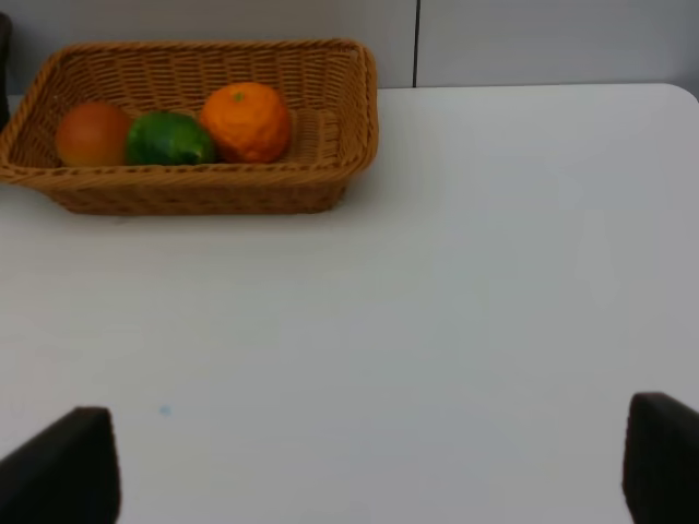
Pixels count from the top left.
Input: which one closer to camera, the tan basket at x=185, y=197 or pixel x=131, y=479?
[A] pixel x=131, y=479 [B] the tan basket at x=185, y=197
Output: A
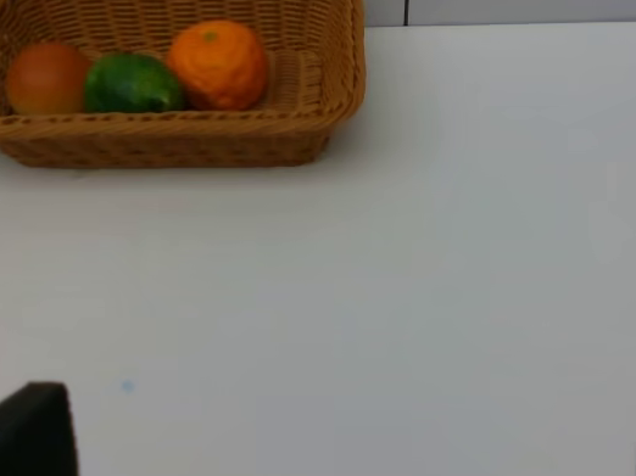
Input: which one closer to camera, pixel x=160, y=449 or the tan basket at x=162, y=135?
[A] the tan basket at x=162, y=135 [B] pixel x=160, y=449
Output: B
